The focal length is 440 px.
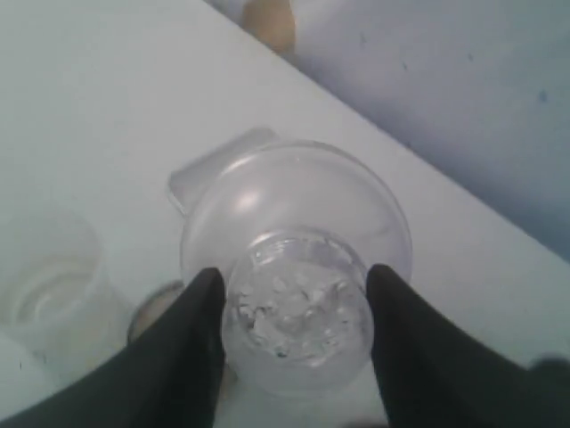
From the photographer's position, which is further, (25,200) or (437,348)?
(25,200)

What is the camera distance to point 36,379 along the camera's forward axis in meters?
0.40

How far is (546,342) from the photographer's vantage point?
54.4cm

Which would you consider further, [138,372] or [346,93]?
[346,93]

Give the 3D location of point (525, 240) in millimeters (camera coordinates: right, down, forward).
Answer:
(341, 66, 625)

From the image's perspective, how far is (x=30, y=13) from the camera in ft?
2.09

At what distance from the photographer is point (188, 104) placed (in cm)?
61.5

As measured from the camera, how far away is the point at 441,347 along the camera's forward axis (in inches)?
3.17

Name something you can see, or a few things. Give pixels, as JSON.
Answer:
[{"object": "clear domed lid", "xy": [294, 205]}]

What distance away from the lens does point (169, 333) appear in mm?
86

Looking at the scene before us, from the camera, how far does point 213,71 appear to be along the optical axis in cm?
66.2

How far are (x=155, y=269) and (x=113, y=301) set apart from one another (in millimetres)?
52

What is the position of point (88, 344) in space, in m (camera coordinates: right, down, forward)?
(-0.187, 0.145, 0.425)

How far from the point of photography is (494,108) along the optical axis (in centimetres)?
56.6

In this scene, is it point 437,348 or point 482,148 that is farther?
point 482,148

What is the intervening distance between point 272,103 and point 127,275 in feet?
1.06

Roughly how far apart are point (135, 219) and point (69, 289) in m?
0.10

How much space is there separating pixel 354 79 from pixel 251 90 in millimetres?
158
